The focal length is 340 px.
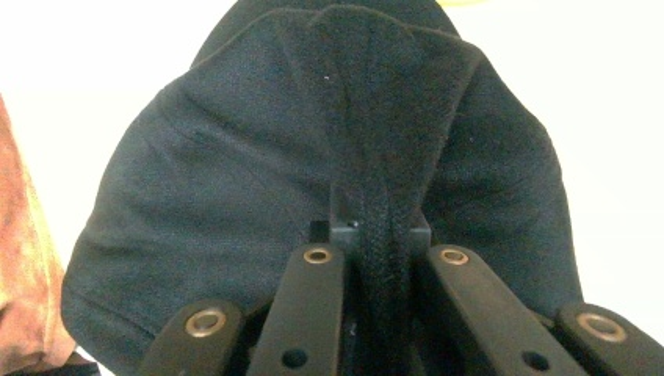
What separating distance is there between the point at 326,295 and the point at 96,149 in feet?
0.649

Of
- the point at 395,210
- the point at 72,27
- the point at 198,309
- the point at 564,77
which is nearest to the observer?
the point at 198,309

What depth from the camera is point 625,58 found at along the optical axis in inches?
8.76

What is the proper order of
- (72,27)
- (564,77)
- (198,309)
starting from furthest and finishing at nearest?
(564,77)
(72,27)
(198,309)

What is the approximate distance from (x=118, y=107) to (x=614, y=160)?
1.045 feet

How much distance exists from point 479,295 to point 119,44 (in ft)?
0.749

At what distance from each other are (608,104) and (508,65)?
7.4cm

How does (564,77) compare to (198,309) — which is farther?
(564,77)

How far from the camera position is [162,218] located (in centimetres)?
16.4

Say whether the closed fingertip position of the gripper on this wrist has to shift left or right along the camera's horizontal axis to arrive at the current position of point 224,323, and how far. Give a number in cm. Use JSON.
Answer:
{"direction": "left", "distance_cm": 2.7}

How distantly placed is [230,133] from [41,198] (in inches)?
5.07

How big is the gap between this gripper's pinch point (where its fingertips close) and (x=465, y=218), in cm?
6.5

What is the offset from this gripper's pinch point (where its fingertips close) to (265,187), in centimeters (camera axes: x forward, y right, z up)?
(4.6, -4.0, 0.7)

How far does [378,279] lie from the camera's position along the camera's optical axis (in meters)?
0.079

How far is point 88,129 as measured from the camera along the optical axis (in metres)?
0.198

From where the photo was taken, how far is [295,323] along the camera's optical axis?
0.055m

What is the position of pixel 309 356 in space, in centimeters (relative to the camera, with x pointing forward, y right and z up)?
(4.8, -0.3, -2.4)

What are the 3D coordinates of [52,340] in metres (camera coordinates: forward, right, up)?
(0.272, -0.224, -0.123)

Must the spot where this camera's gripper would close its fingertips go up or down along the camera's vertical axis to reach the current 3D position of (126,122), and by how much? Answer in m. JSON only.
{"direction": "up", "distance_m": 0.045}

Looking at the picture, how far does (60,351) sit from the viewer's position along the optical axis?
0.286 metres

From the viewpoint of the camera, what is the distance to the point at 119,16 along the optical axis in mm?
198

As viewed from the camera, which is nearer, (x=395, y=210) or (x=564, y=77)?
(x=395, y=210)

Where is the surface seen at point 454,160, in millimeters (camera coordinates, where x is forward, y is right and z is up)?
(152, 55, 12)

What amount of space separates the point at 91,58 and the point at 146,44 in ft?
0.106

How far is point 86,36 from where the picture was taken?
19.7 centimetres

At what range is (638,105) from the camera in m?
0.225
